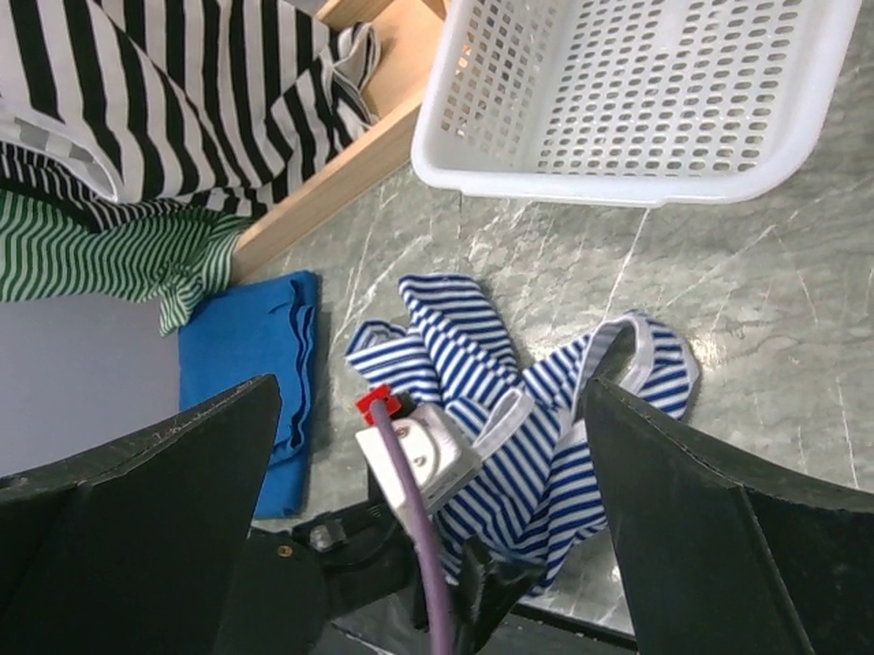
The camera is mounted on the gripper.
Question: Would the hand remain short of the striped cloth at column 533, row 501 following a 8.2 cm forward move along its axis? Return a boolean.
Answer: false

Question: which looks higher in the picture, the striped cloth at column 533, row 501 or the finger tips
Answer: the finger tips

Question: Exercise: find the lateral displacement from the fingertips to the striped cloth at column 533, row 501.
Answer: right by 6.4 cm

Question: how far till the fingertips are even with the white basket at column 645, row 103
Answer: 30.9 cm

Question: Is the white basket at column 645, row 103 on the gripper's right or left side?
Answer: right

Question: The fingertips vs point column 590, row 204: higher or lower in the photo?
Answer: lower

